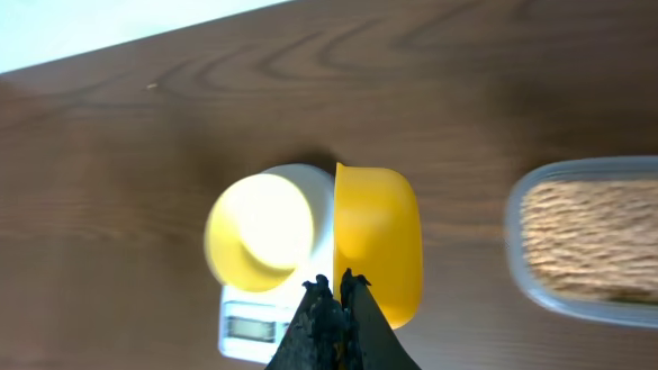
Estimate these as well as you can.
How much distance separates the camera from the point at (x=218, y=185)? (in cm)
Depth: 49.9 cm.
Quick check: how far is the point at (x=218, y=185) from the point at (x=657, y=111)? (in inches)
The distance is about 19.3 in.
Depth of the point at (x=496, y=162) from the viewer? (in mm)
Depth: 378 mm.
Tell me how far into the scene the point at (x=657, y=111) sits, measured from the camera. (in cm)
It's about 33.9 cm away.
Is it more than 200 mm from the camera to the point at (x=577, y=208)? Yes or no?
Yes.
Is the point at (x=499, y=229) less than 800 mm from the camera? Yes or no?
Yes.
